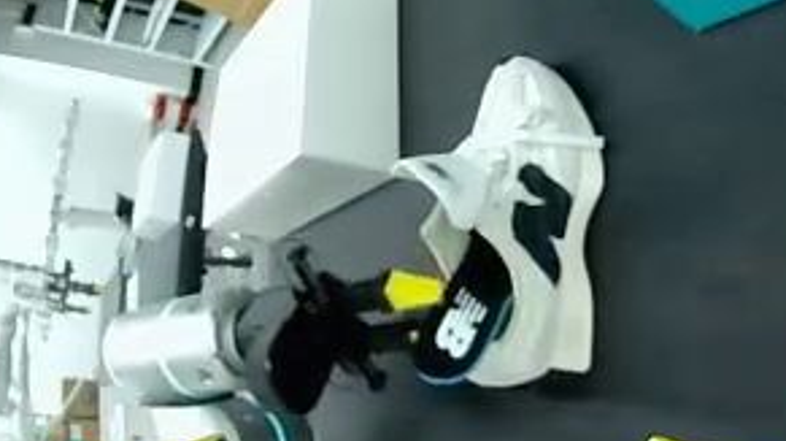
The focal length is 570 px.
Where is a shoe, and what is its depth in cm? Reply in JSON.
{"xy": [519, 188], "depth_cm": 44.1}
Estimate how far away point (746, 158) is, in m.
0.366
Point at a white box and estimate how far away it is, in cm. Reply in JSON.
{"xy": [309, 120], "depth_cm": 63.2}
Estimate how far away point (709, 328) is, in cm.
37.6
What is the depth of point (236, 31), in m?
4.388
